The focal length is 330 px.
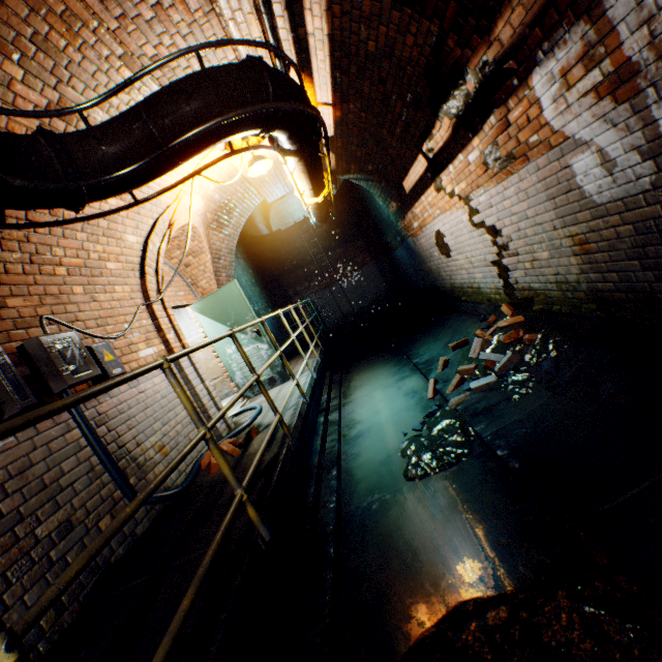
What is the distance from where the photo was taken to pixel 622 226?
94.8 inches

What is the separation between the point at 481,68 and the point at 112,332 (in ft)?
14.5

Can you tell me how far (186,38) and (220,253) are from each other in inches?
183

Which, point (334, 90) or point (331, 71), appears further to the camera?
point (334, 90)

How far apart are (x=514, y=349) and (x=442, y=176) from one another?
100 inches

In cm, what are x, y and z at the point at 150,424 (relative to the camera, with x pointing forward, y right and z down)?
(365, -199, 103)

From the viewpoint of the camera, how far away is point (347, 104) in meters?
4.66

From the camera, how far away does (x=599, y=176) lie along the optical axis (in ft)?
7.80

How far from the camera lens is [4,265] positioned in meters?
2.69

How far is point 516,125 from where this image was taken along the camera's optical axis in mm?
2855

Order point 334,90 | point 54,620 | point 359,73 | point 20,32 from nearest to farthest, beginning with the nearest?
point 54,620, point 20,32, point 359,73, point 334,90

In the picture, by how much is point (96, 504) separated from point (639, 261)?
181 inches

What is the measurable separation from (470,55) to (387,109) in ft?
5.71

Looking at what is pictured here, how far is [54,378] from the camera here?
8.70 ft

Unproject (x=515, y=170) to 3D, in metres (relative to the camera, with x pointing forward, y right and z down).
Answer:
(3.18, 1.77, -1.54)

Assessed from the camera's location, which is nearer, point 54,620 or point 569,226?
point 54,620

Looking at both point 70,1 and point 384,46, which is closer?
point 70,1

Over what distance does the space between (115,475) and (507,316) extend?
4851 mm

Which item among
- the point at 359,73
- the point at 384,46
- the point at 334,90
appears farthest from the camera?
the point at 334,90

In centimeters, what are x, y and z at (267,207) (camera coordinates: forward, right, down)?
(2212, -425, -826)

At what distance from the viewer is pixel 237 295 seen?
605 cm

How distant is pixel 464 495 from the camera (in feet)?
9.46

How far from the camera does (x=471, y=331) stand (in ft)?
18.8
